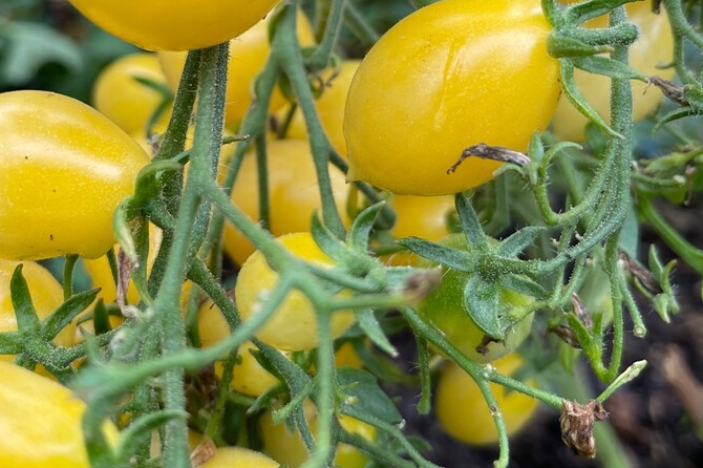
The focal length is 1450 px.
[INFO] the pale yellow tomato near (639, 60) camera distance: 25.0 cm
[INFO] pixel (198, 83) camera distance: 20.4 cm
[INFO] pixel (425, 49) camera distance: 20.8 cm
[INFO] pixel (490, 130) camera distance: 20.4 cm
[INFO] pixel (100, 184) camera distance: 20.8 cm
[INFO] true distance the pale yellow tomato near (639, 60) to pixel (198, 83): 8.7 cm
